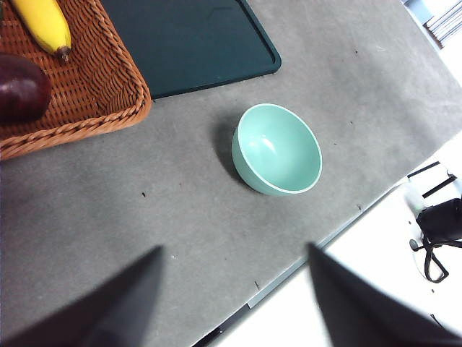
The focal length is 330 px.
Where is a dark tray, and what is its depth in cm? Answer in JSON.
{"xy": [186, 45], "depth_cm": 45.7}
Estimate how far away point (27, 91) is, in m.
0.27
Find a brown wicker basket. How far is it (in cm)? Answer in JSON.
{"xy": [99, 93], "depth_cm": 34.7}
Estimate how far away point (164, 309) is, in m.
0.31
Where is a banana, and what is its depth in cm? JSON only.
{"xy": [42, 16], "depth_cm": 31.6}
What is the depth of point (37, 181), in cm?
30.3
